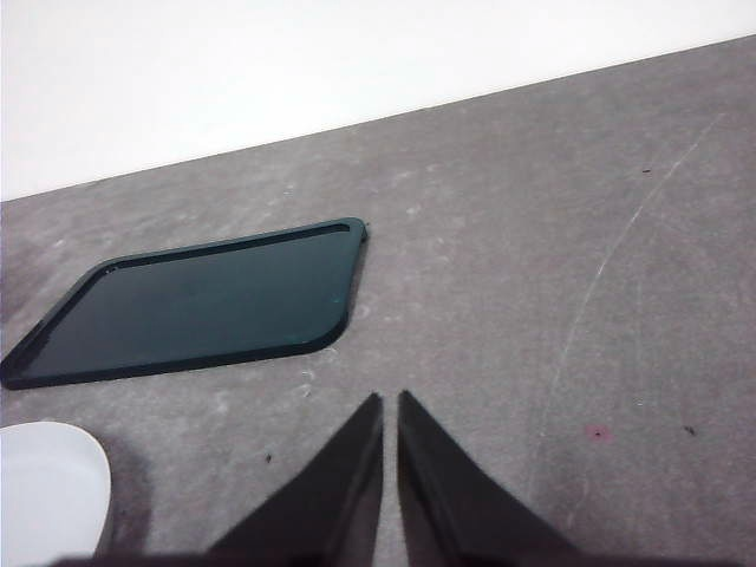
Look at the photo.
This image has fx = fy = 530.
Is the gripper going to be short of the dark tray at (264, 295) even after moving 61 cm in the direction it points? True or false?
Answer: False.
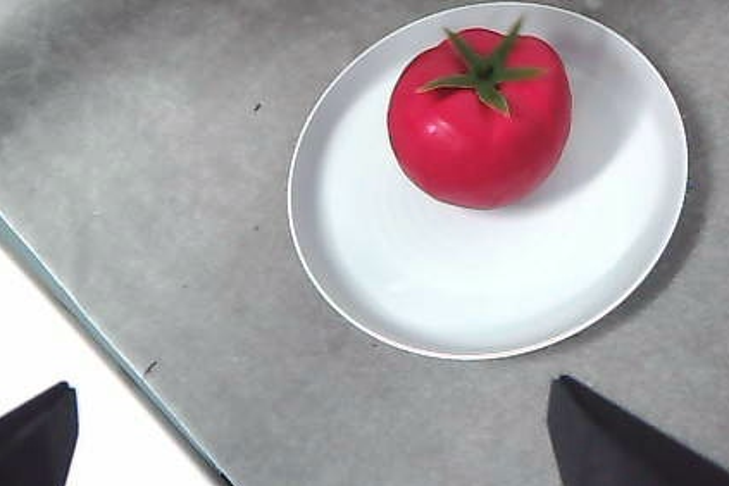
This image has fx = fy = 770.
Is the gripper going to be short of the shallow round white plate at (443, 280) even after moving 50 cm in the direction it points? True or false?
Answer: False.
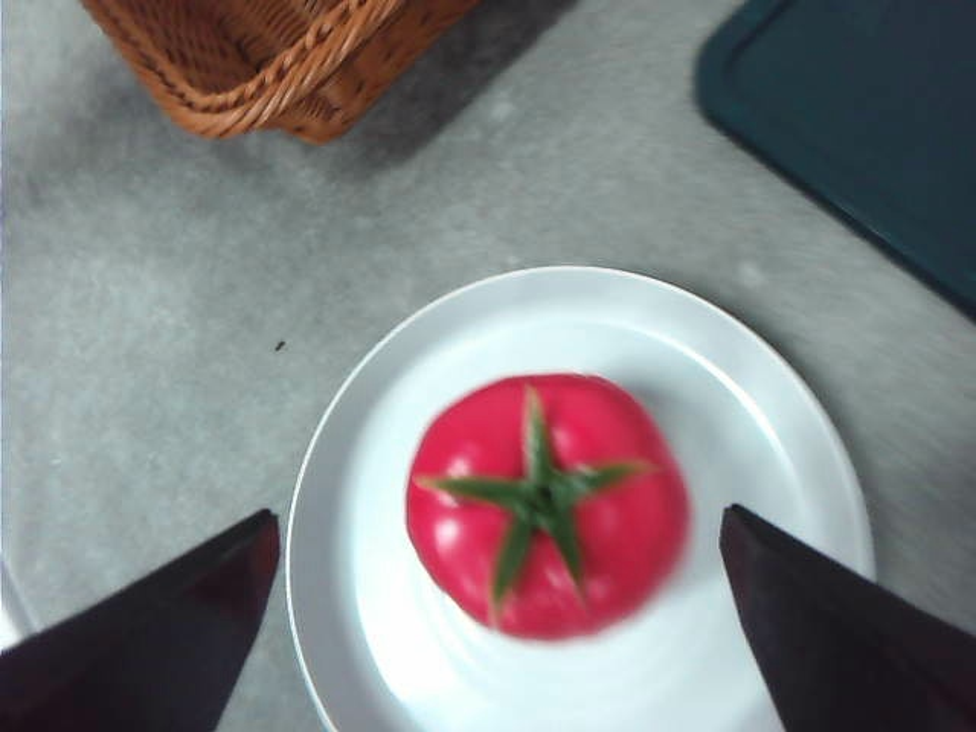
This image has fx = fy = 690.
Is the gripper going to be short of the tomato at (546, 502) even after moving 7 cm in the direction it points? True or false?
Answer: False.
